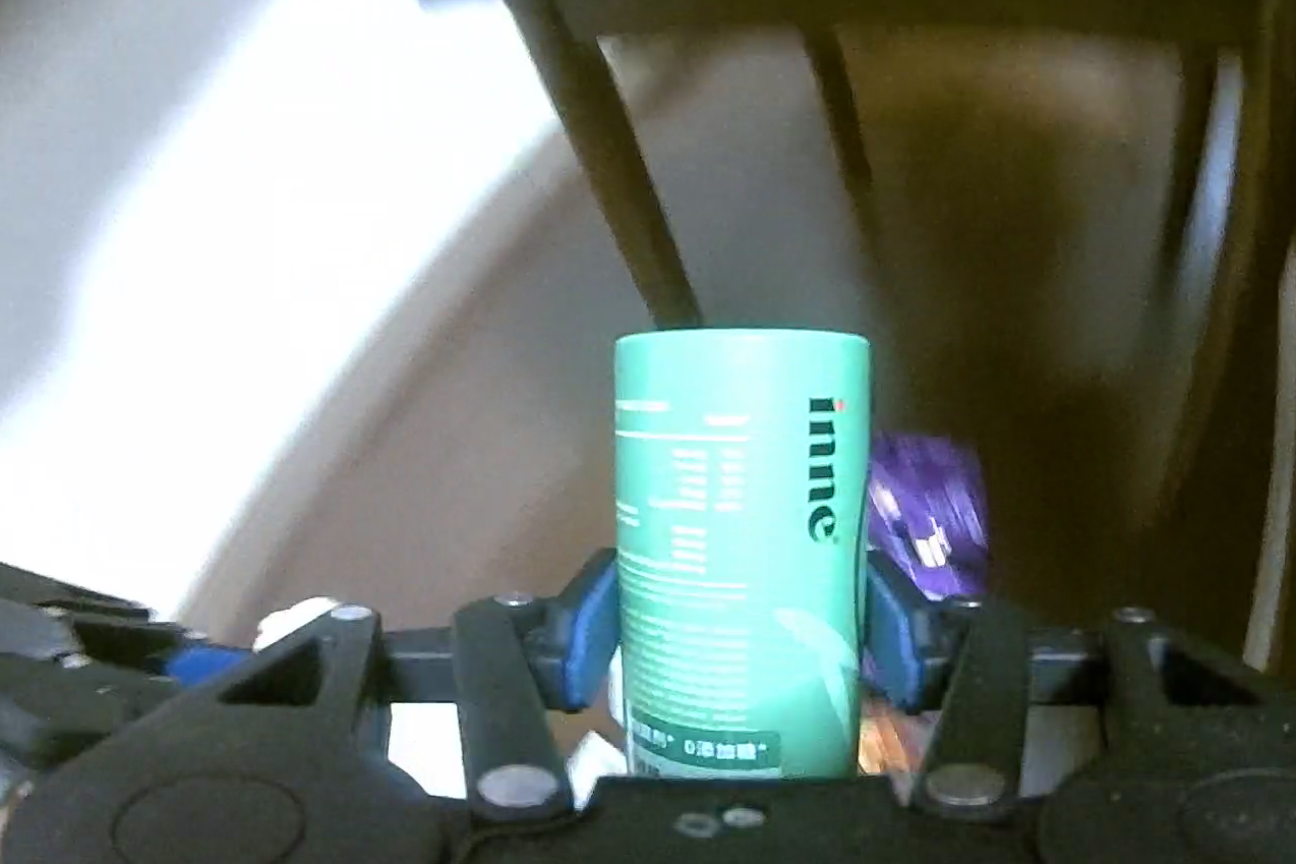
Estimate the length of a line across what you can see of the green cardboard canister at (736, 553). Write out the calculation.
Real span ≈ 3.9 cm
Endpoints: (616, 553), (864, 553)
Apparent span = 864 - 616 = 248 px
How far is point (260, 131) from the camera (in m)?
0.599
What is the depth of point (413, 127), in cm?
76.1
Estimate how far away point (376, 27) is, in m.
0.675
